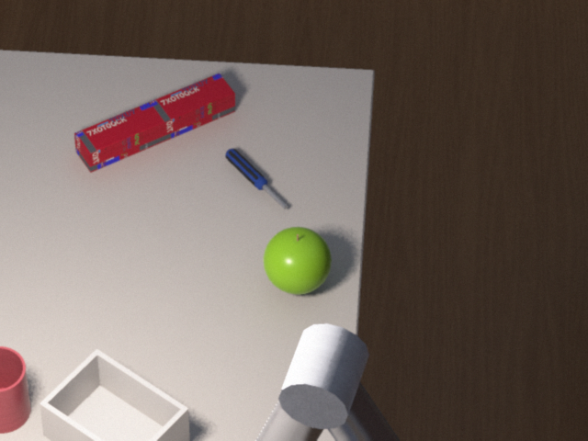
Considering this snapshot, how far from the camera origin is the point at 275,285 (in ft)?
10.070

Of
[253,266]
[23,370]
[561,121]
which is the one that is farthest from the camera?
[561,121]

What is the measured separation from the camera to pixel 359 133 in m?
3.263

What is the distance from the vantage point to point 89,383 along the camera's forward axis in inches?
117.07

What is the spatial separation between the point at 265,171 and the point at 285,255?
0.209 metres

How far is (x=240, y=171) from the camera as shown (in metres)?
3.208

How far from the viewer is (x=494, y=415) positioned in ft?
13.490

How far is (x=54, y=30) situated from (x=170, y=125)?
1.474 metres

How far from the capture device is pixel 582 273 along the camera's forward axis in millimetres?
4304

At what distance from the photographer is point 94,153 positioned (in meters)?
3.194

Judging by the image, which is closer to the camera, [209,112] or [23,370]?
[23,370]

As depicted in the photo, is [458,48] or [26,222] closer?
[26,222]

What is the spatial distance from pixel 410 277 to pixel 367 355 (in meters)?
1.756

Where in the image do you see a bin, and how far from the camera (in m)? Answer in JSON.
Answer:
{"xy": [111, 406], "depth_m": 2.979}

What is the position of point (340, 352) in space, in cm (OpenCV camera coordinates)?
(4.6, 13.0, 251.3)

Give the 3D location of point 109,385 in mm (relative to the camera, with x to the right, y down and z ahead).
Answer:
(-216, 193, 2982)

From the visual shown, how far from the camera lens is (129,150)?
3225 millimetres

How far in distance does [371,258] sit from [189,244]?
47.56 inches
